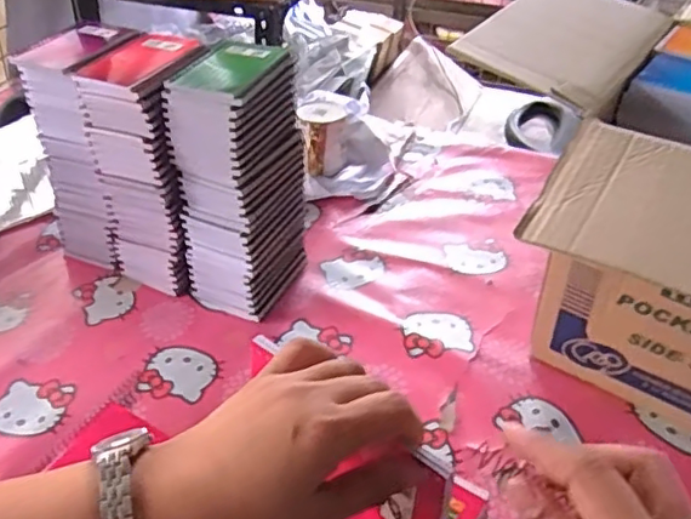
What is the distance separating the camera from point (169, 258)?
2.699ft

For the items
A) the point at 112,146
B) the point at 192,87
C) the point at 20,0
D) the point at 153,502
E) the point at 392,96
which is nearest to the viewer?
the point at 153,502

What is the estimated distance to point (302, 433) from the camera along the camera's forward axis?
0.321 metres

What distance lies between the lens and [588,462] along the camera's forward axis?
29.3 cm

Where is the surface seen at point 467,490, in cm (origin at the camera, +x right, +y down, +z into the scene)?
(6.9, 13.2, 42.3)

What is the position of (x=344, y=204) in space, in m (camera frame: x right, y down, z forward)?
(-0.002, -0.081, 1.001)

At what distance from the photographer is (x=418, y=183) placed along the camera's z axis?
105.1 cm

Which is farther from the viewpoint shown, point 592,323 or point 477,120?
point 477,120

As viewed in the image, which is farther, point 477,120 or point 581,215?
point 477,120

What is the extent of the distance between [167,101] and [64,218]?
0.929 feet

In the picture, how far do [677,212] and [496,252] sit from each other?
400mm

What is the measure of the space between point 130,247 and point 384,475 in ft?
1.900

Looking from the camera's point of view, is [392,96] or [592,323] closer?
[592,323]

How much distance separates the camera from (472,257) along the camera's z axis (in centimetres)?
91.4

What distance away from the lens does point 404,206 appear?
1006 mm

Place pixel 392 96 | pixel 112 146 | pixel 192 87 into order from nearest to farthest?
1. pixel 192 87
2. pixel 112 146
3. pixel 392 96

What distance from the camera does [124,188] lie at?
0.776m

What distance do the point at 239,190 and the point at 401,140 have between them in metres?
0.489

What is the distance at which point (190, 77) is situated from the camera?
692mm

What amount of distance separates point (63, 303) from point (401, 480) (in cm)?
61.8

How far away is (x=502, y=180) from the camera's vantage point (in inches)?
41.31

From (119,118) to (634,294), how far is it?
535mm

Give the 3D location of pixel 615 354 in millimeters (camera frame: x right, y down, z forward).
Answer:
(264, 91, 723)
